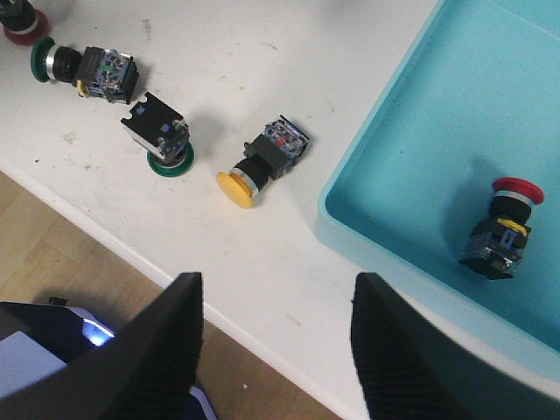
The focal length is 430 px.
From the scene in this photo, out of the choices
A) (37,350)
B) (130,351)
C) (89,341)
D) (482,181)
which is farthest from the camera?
(89,341)

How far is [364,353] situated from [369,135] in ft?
0.877

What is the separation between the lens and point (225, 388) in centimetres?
106.6

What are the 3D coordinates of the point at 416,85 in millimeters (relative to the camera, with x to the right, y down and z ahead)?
(124, -107, 398)

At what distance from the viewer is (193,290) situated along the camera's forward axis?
0.334 feet

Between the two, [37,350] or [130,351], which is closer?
[130,351]

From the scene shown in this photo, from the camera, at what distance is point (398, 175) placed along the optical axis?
1.227 ft

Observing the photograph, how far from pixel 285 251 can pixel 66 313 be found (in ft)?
2.618

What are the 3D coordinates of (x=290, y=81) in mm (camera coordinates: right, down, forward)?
(7, -111, 401)

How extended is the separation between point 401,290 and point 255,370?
838mm

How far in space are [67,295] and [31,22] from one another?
0.845 metres

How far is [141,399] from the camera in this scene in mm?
67

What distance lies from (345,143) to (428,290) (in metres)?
0.158

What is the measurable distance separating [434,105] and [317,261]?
0.591 feet

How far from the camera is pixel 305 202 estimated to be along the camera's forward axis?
36.8cm

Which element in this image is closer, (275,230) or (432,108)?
(275,230)

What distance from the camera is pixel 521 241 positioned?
1.076 ft

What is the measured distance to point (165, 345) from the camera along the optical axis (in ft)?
0.269

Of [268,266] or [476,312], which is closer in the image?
[476,312]

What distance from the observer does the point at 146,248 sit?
35.1 centimetres

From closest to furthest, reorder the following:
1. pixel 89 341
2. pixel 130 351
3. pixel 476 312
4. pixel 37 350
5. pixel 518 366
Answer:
pixel 130 351 < pixel 476 312 < pixel 518 366 < pixel 37 350 < pixel 89 341

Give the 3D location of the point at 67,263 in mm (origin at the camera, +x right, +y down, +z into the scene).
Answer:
(-538, 158, 1078)

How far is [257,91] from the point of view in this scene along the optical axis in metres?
0.396
